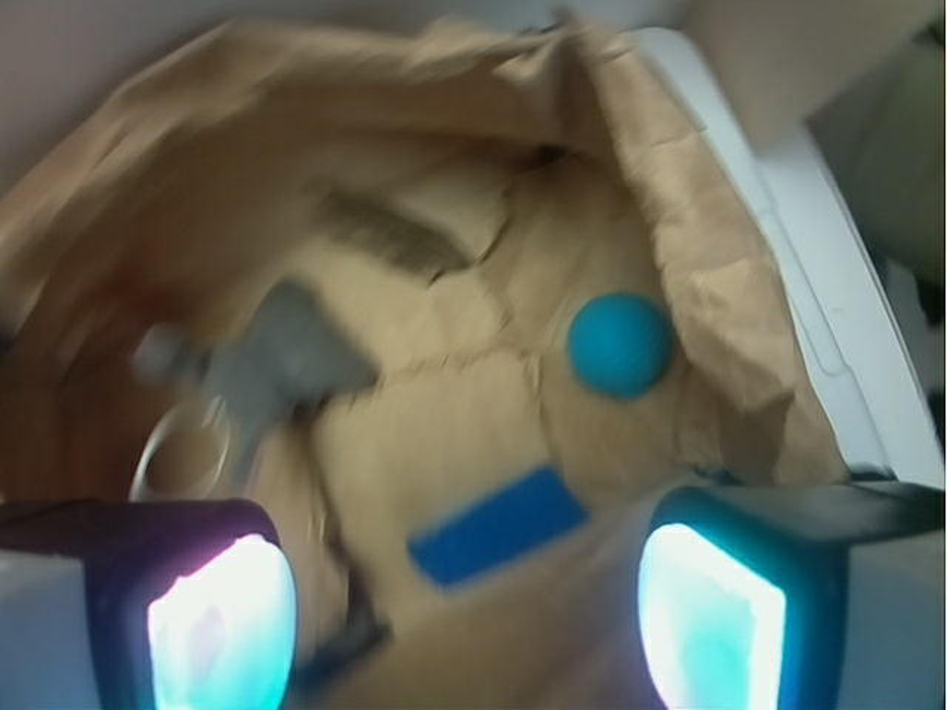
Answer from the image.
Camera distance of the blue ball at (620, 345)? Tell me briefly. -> The blue ball at (620, 345) is at a depth of 19.4 centimeters.
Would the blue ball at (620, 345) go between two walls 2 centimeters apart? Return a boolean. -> false
